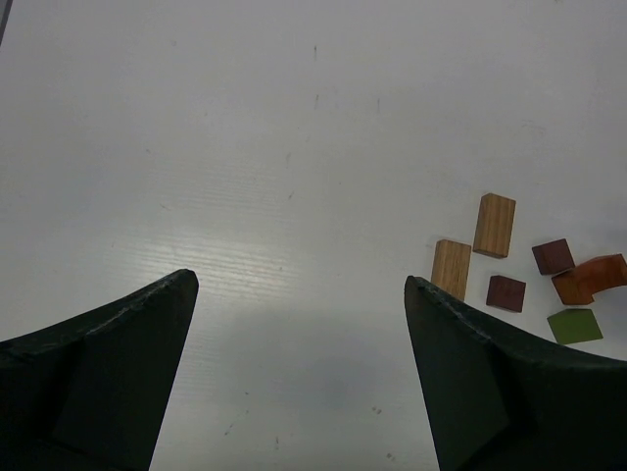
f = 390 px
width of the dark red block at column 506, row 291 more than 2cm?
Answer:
Yes
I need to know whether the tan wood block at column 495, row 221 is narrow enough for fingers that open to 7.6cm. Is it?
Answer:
Yes
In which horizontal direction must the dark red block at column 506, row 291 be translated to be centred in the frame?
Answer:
left
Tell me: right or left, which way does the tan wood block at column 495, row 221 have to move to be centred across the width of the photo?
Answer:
left
